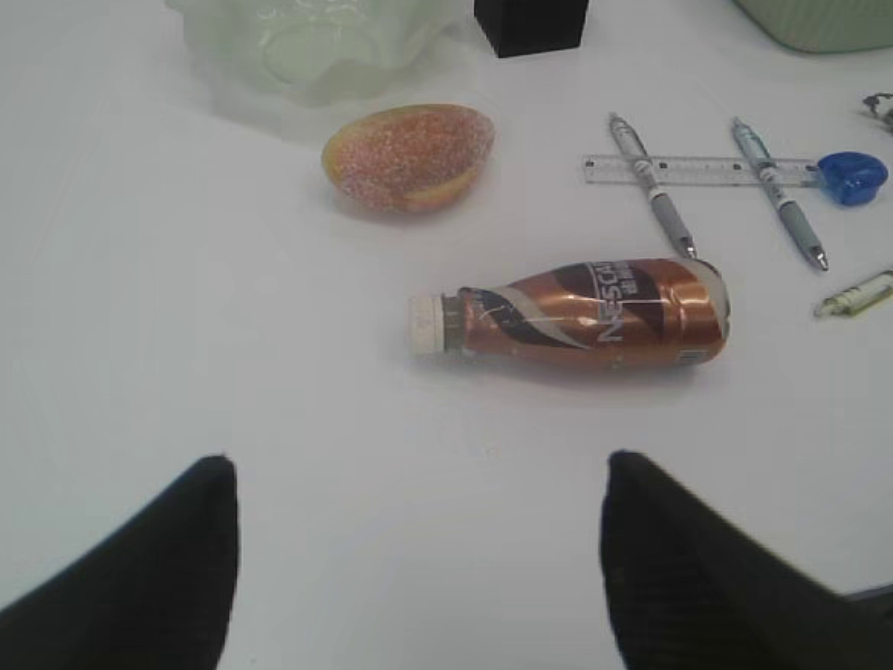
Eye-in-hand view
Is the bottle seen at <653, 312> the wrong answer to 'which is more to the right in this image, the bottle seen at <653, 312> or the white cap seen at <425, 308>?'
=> no
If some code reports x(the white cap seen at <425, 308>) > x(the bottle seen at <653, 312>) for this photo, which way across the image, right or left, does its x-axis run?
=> left
